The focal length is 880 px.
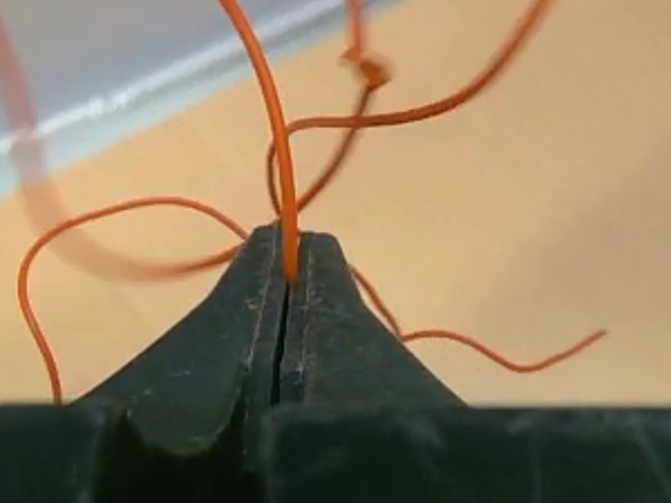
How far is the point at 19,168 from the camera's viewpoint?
47.9 cm

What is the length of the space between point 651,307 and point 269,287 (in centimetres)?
40.8

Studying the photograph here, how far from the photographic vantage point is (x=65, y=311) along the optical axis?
431 millimetres

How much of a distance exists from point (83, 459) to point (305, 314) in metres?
0.068

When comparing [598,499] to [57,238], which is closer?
[598,499]

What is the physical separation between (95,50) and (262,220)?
5.40 inches

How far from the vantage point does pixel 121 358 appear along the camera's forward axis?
421mm

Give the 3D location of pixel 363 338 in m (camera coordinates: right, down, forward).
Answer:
(0.003, 0.009, 0.098)

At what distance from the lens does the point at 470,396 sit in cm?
43.4

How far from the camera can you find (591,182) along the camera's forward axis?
529 millimetres

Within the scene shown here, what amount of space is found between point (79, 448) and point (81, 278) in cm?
42.2

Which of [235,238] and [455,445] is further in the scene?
[235,238]

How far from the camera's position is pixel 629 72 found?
0.594 meters

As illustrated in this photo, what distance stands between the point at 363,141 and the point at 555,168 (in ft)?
0.390

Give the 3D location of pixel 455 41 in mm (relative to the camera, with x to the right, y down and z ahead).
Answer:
(82, -144, 590)

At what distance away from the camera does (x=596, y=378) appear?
0.450 metres

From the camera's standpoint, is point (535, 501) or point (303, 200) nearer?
point (535, 501)

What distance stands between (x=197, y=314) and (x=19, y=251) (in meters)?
0.370

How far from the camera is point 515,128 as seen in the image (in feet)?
1.793

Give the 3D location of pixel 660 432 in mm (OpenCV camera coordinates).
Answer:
(13, 7, 35)

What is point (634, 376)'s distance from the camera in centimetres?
45.4
